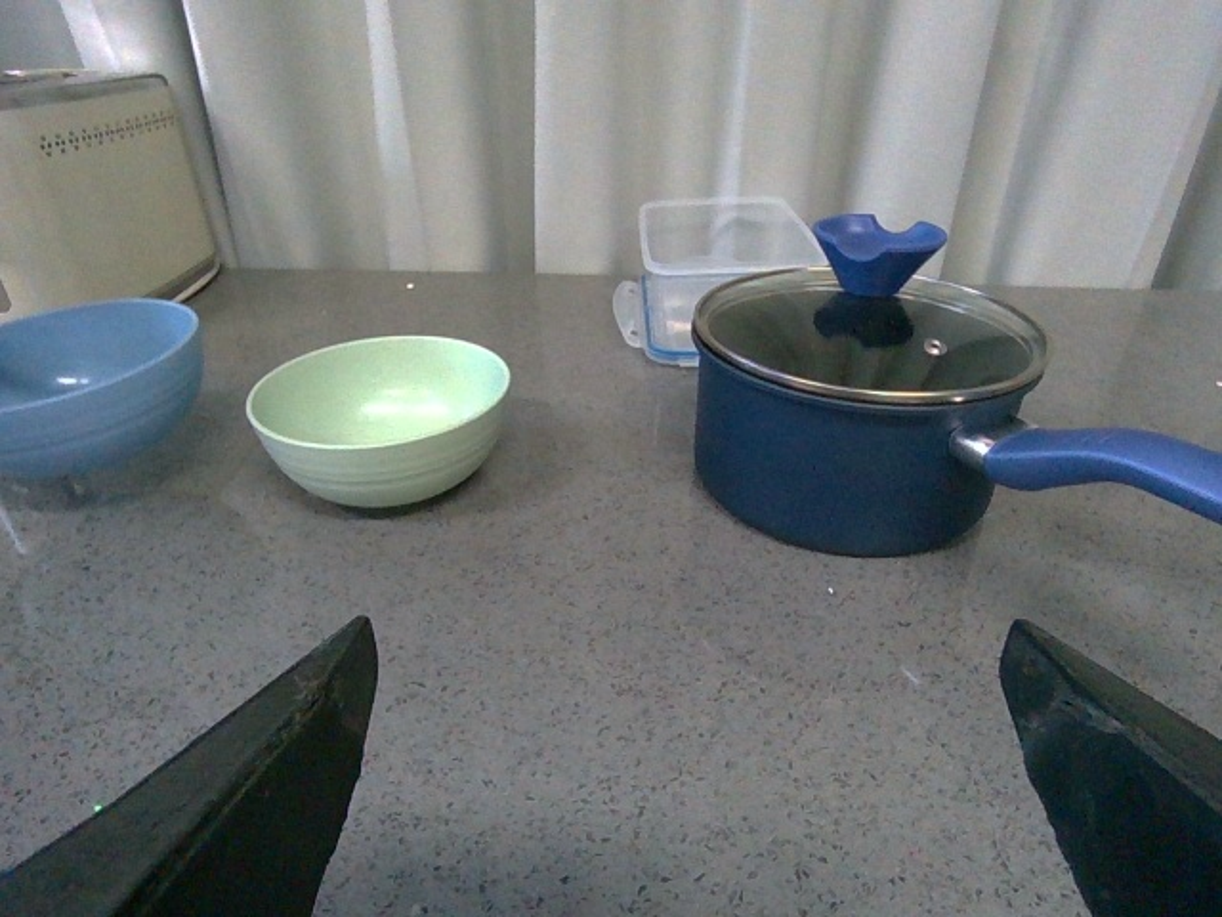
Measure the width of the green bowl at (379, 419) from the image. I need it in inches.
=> 4.8 in.
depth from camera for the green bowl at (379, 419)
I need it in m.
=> 0.453 m.
